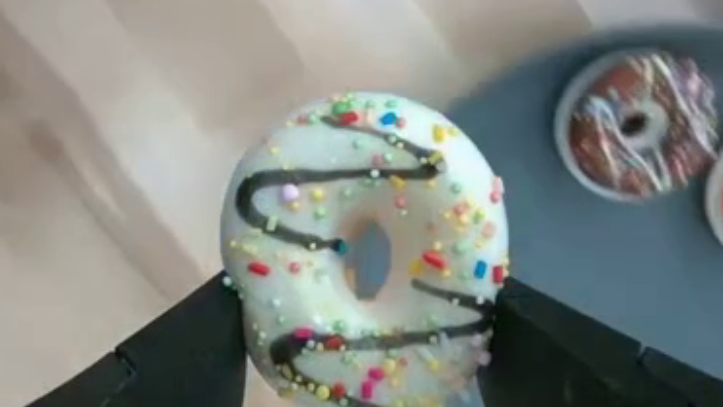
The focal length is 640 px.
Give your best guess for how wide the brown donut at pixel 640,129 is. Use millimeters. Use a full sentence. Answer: The brown donut at pixel 640,129 has a width of 47 mm.
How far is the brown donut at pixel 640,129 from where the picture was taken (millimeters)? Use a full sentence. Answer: Along the camera's viewing axis, the brown donut at pixel 640,129 is 203 mm out.
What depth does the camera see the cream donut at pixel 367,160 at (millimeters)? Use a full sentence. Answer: Relative to the camera, the cream donut at pixel 367,160 sits at a depth of 92 mm.
